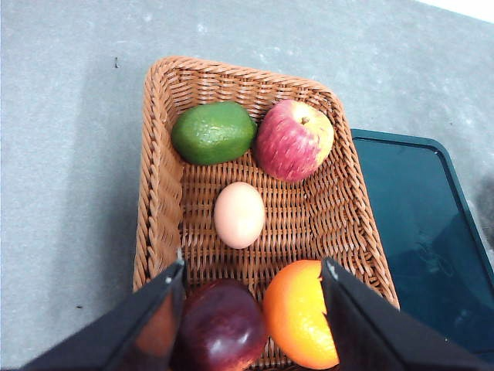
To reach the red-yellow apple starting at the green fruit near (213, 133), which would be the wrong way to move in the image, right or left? Left.
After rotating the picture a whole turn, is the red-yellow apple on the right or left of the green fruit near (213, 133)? Right.
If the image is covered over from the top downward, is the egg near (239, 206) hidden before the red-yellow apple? No.
